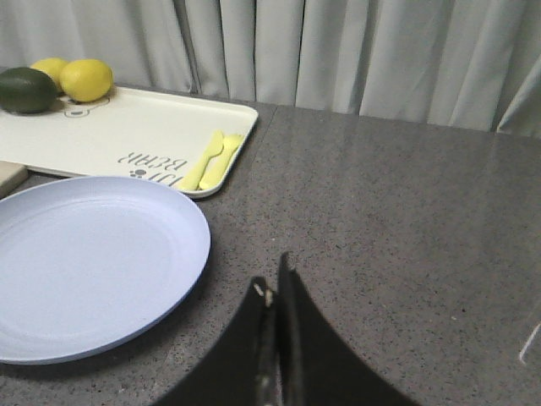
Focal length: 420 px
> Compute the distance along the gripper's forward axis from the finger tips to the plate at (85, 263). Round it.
About 9 in.
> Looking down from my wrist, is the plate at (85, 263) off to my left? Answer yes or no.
Yes.
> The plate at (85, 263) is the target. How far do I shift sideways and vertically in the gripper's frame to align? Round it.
7 in to the left; 5 in down.
